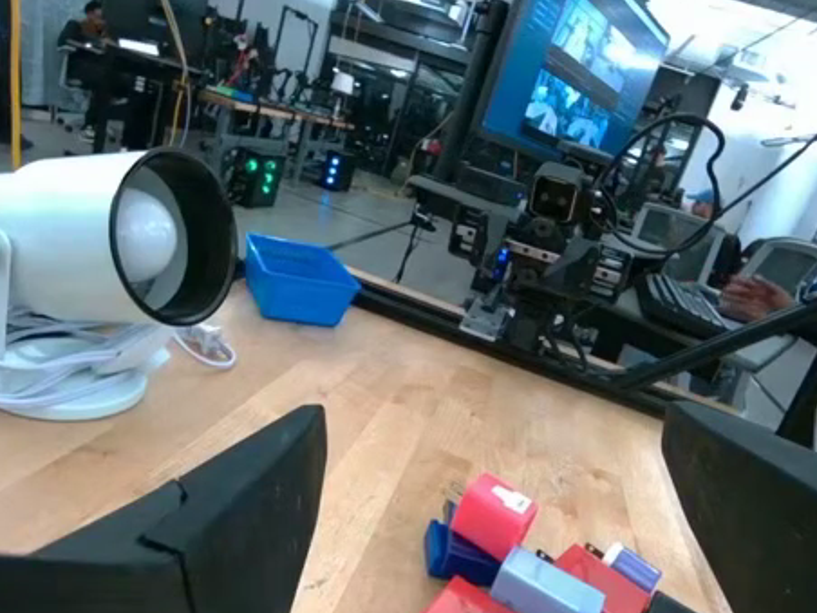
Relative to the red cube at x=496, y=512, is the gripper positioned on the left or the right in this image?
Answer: left
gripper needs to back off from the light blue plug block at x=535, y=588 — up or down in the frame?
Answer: up
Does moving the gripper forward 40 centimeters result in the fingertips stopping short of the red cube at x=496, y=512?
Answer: no
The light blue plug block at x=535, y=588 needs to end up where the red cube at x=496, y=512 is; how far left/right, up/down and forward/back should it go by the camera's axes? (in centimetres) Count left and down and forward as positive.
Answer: 1.8, -3.2, 2.4
